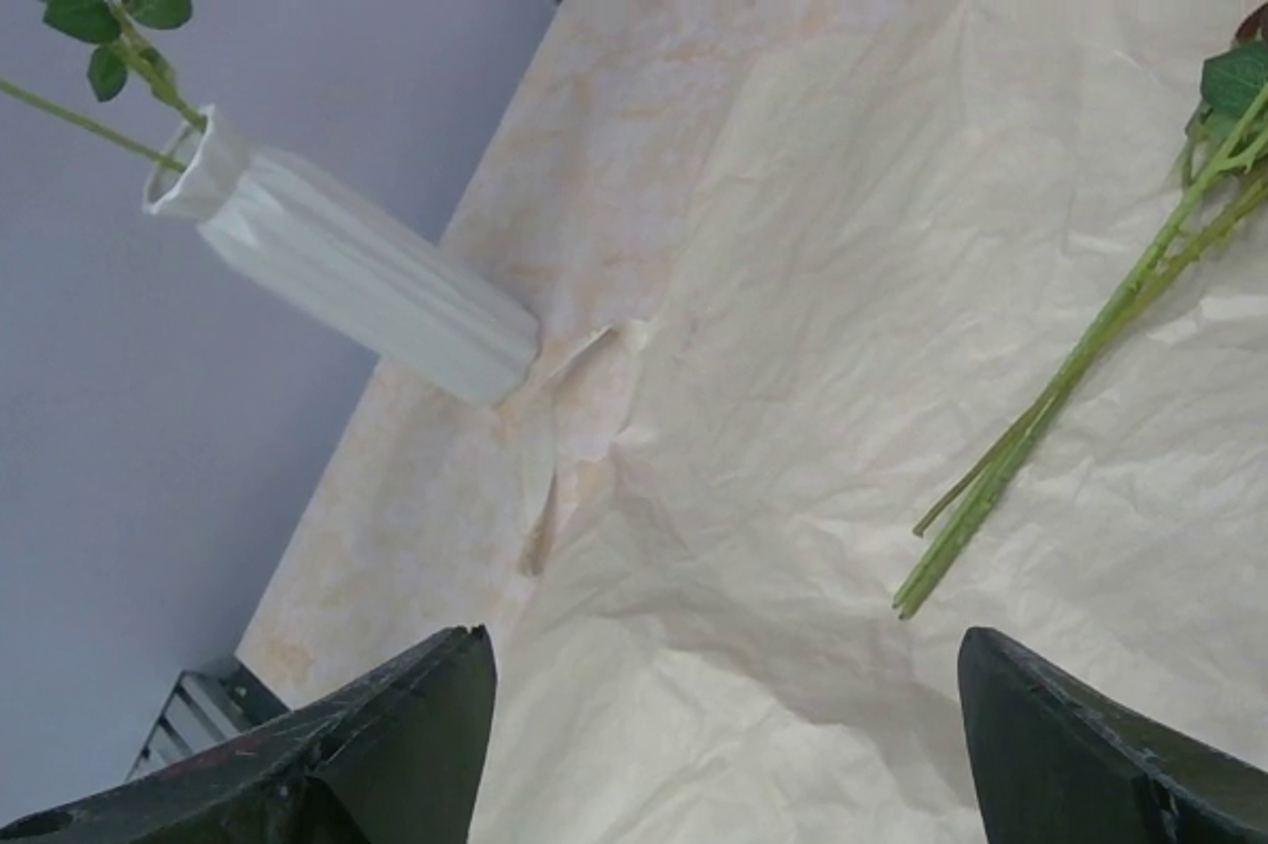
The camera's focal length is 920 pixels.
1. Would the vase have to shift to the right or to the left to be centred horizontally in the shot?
right
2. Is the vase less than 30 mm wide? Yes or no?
no
